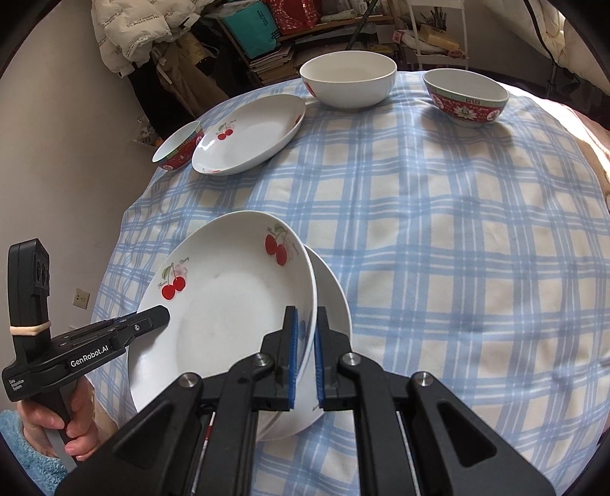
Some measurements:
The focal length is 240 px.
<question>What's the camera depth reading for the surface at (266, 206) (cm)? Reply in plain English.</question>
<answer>I'd estimate 24.5 cm.</answer>
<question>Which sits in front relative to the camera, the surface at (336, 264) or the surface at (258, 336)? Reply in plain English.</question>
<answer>Closer: the surface at (258, 336)</answer>
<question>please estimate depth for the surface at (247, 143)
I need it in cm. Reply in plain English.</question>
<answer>Estimated at 32.3 cm.</answer>
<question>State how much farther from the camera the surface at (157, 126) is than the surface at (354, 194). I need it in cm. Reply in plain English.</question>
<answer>Looks like 62.9 cm.</answer>
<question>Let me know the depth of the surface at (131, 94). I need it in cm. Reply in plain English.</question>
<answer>About 76.6 cm.</answer>
